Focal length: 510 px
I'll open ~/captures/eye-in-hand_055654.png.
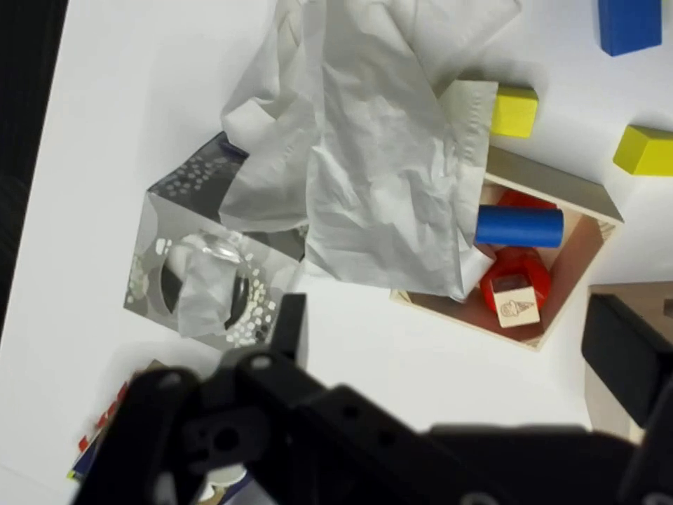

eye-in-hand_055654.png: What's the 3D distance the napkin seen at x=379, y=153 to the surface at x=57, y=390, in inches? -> 24.1
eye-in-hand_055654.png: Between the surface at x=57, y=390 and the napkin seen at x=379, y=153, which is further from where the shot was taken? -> surface at x=57, y=390
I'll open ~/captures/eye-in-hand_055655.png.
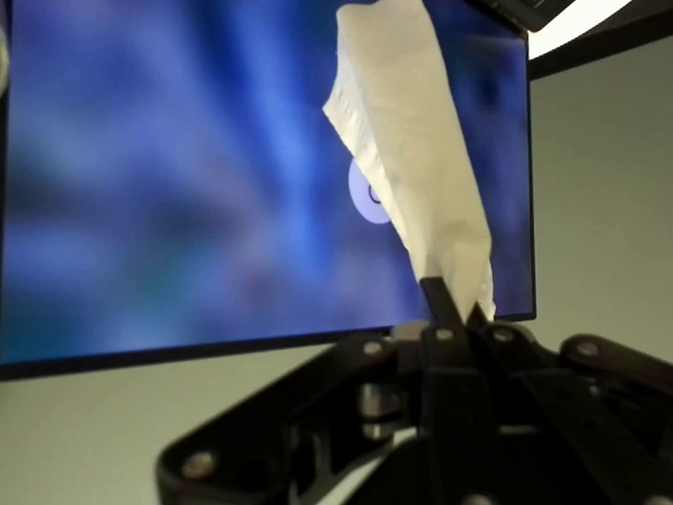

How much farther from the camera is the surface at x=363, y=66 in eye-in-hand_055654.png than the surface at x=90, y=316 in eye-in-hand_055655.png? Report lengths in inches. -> 6.9
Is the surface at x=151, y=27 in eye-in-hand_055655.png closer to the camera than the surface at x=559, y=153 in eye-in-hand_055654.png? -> yep
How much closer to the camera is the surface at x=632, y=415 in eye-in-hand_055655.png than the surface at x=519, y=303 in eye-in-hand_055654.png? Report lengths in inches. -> 11.3
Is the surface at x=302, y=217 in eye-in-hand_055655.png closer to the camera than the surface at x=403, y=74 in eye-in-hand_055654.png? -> yep
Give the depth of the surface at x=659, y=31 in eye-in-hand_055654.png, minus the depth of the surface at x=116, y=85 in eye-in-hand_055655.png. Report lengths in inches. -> 5.4
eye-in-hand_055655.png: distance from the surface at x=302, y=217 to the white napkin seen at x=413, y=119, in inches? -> 3.4
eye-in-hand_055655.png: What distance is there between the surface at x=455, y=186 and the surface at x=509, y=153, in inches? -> 9.0
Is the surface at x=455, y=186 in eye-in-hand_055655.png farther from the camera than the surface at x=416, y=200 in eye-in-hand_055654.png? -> nope
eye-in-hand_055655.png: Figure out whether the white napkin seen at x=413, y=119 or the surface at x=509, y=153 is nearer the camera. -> white napkin seen at x=413, y=119
